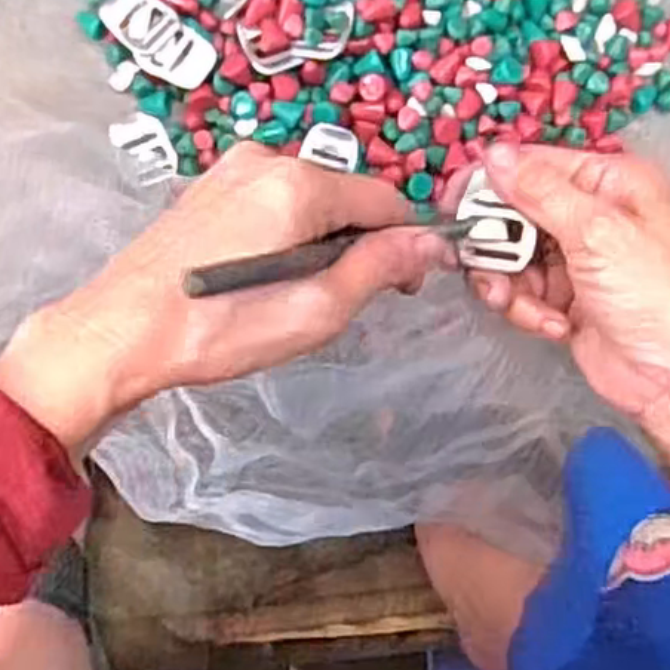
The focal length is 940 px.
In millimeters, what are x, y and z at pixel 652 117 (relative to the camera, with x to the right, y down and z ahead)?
(172, -117, 496)

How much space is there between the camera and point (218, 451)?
40.8 centimetres

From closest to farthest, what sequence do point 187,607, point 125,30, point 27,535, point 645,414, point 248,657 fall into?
1. point 27,535
2. point 645,414
3. point 125,30
4. point 187,607
5. point 248,657

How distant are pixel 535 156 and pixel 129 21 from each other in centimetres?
23.8

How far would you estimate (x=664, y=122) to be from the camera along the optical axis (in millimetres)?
496

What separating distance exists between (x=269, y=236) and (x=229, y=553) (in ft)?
0.95

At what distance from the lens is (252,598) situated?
1.796 ft

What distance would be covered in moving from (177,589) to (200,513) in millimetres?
132

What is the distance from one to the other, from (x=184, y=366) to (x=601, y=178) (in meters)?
0.16

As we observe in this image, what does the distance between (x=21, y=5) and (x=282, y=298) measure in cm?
28.0

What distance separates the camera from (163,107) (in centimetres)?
48.5

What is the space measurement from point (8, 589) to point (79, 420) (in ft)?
0.18

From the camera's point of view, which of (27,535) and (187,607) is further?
(187,607)

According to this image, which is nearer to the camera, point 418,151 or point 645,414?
point 645,414

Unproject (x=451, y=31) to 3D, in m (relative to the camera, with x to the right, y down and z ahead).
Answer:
(0.059, -0.153, 0.461)

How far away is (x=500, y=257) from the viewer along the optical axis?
0.34 meters

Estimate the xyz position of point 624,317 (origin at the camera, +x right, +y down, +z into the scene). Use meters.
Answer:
(0.095, -0.006, 0.310)

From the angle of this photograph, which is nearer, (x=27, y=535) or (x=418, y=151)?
(x=27, y=535)

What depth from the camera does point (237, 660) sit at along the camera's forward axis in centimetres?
72.0

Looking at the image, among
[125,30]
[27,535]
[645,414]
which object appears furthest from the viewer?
[125,30]

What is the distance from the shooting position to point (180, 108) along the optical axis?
1.604 ft

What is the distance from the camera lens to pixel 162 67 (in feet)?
1.53

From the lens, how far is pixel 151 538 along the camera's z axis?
1.769 ft
